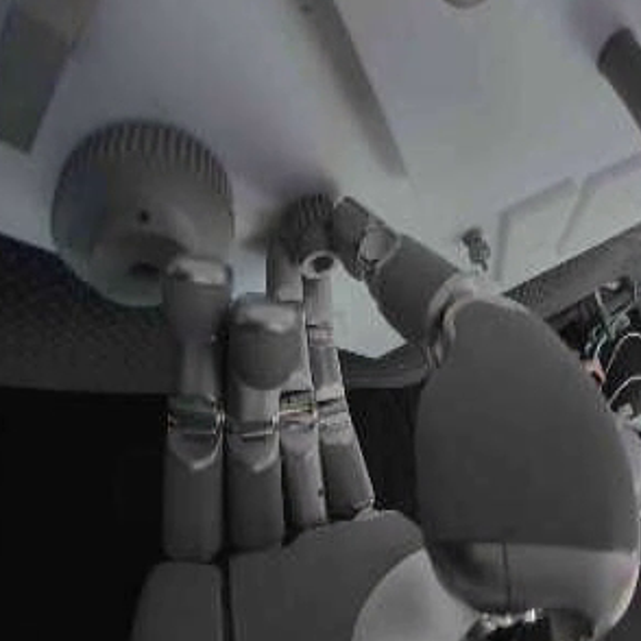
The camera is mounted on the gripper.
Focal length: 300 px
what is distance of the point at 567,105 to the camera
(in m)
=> Close to 0.078 metres.
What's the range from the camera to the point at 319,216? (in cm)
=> The camera is 11.0 centimetres from the point at 319,216.
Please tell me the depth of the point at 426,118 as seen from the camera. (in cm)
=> The camera is 7.8 centimetres from the point at 426,118.
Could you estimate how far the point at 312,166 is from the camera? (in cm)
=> Depth: 10.1 centimetres.
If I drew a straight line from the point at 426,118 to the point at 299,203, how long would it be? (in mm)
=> 54 millimetres or so.
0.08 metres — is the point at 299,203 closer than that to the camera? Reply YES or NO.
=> NO
